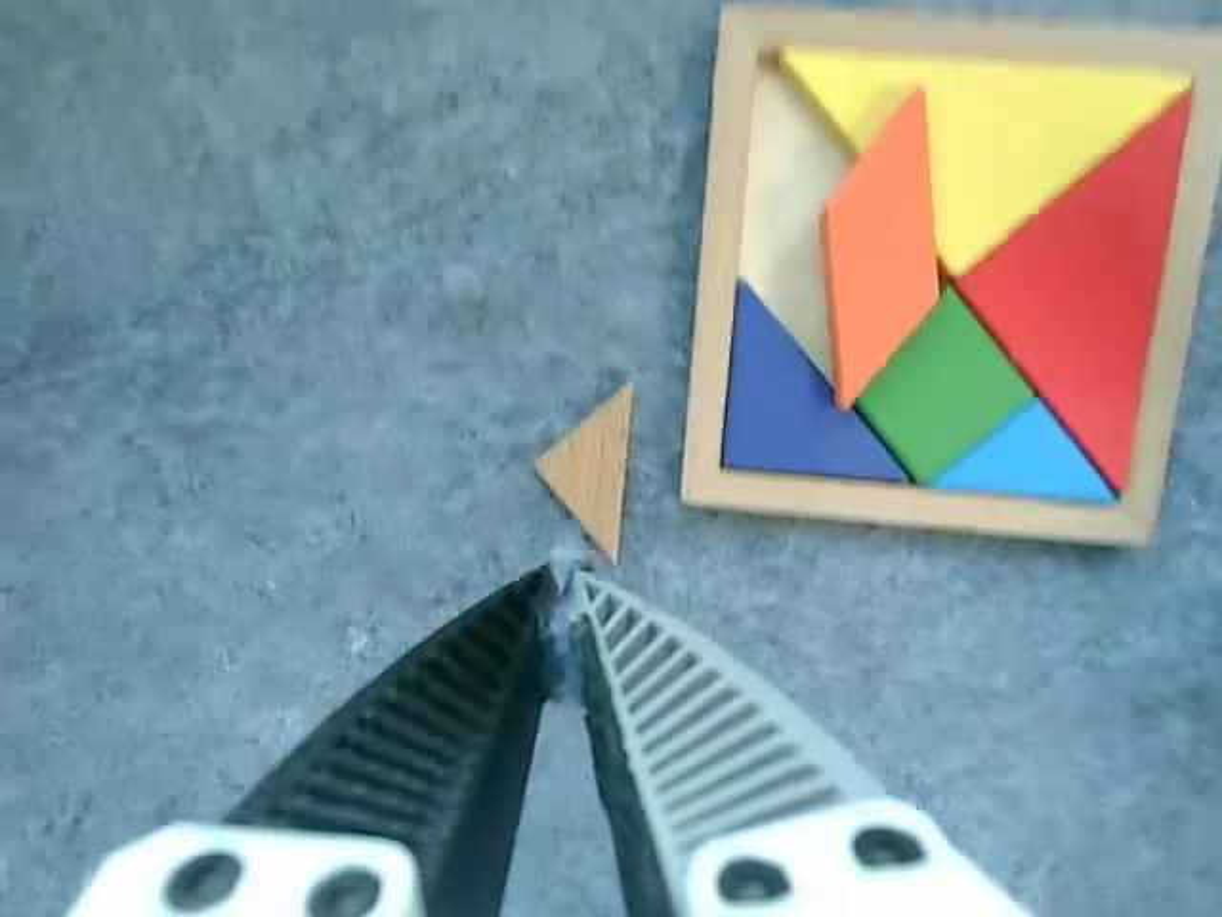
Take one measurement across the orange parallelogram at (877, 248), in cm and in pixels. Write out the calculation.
Physical size ≈ 2.7 cm
Edge pixels: (824, 252), (935, 244)
Size in pixels = √((935 - 824)² + (252 - 244)²) = 111 px
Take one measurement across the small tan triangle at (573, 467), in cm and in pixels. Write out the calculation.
Physical size ≈ 2.4 cm
Edge pixels: (535, 464), (624, 473)
Size in pixels = √((624 - 535)² + (473 - 464)²) = 89 px
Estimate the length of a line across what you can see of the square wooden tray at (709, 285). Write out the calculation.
Physical size ≈ 12.2 cm
Edge pixels: (699, 251), (1197, 291)
Size in pixels = √((1197 - 699)² + (291 - 251)²) = 500 px
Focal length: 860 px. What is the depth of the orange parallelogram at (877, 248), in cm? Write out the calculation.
Depth = focal length × physical size / size in pixels = 860 × 2.7 / 111 = 20.9 cm
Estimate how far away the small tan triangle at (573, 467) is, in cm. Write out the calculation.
Depth = focal length × physical size / size in pixels = 860 × 2.4 / 89 = 23.2 cm
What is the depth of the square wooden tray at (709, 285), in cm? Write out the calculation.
Depth = focal length × physical size / size in pixels = 860 × 12.2 / 500 = 21.0 cm
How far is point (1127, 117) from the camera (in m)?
0.205
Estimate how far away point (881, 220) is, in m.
0.206
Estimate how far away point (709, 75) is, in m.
0.219
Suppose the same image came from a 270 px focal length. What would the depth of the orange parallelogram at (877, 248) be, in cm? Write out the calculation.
Depth = focal length × physical size / size in pixels = 270 × 2.7 / 111 = 6.6 cm
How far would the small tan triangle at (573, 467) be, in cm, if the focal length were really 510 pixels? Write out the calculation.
Depth = focal length × physical size / size in pixels = 510 × 2.4 / 89 = 13.8 cm
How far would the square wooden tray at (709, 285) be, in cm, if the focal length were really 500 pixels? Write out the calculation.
Depth = focal length × physical size / size in pixels = 500 × 12.2 / 500 = 12.2 cm
